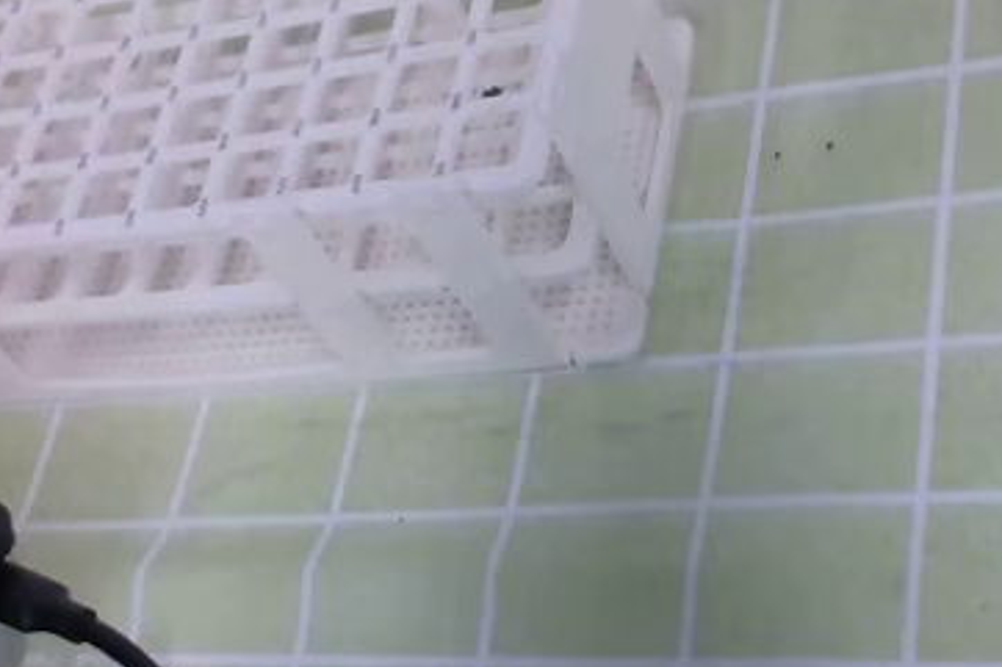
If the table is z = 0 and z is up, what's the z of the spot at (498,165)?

6 cm

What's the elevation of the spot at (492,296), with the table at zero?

3 cm

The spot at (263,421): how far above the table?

0 cm

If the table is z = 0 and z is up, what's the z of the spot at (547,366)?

0 cm

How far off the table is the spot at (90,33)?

6 cm

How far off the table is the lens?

31 cm

